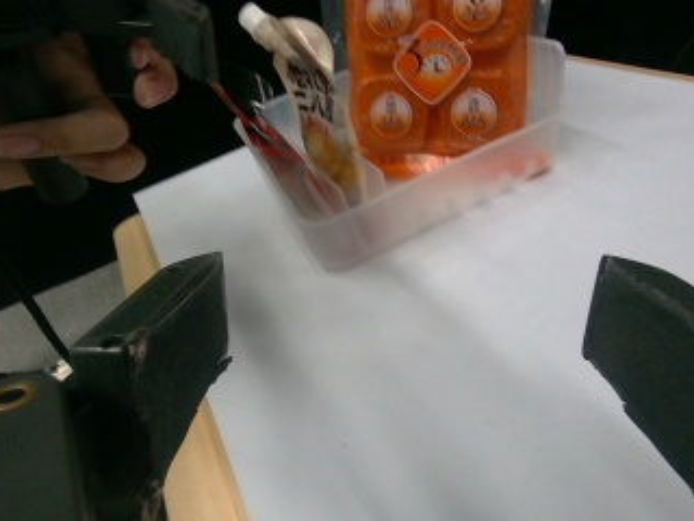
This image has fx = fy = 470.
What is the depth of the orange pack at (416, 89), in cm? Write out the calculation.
Physical span ≈ 14.2 cm
Edges: (352, 89), (525, 89)
Apparent span = 525 − 352 = 173 px
Distance from the camera = focal length × physical span ÷ apparent span = 470 × 14.2 ÷ 173 = 38.6 cm
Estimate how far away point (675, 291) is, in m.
0.073
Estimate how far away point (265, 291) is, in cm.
35.2
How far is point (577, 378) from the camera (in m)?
0.238
